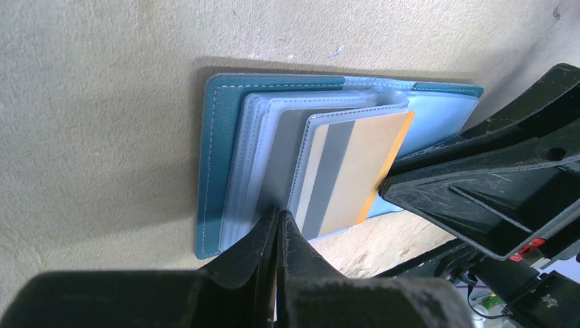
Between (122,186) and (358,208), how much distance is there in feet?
0.40

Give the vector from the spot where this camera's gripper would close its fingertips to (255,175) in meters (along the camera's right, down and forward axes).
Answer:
(-0.009, -0.020, -0.023)

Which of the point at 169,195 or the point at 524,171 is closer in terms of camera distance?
the point at 169,195

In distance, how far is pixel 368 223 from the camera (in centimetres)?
23.0

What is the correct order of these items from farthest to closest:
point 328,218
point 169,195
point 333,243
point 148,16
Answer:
point 333,243, point 328,218, point 169,195, point 148,16

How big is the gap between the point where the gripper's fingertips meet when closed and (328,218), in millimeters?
35

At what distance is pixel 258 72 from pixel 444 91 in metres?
0.10

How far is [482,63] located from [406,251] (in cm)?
20.8

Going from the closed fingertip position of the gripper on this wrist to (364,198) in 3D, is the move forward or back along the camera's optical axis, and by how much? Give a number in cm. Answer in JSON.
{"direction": "forward", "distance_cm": 2.4}

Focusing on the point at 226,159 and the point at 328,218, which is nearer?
the point at 226,159

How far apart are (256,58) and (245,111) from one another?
1.9 centimetres

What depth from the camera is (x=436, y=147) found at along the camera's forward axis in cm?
17.3

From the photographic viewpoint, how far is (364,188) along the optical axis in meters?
0.16

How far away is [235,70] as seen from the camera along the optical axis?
0.11 metres

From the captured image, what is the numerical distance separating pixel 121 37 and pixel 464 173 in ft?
0.52

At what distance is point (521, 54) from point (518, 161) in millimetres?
87

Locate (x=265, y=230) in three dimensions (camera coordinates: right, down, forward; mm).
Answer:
(-11, 24, 108)

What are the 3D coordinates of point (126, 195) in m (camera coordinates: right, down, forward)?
(-0.067, 0.011, 0.116)

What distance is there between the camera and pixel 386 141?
144mm

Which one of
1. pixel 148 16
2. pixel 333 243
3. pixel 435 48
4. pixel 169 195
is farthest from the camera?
pixel 333 243

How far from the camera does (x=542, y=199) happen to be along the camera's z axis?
151 millimetres

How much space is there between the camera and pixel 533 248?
0.17 m

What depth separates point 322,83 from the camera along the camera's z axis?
0.12m

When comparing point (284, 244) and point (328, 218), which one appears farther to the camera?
point (328, 218)

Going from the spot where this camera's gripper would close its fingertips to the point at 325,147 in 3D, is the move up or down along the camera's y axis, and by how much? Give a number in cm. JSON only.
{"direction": "up", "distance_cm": 3.3}

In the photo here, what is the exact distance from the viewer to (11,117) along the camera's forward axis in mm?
84

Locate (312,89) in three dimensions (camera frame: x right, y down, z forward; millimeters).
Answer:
(7, -31, 120)
